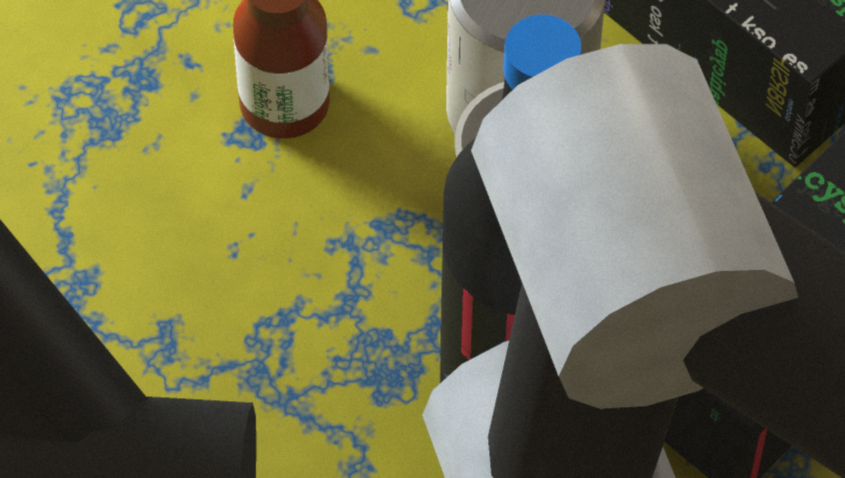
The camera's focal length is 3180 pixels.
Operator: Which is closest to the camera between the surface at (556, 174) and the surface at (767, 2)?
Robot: surface at (556, 174)
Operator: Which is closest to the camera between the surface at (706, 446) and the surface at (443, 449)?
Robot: surface at (443, 449)
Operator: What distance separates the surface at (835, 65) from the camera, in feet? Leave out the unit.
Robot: 5.0
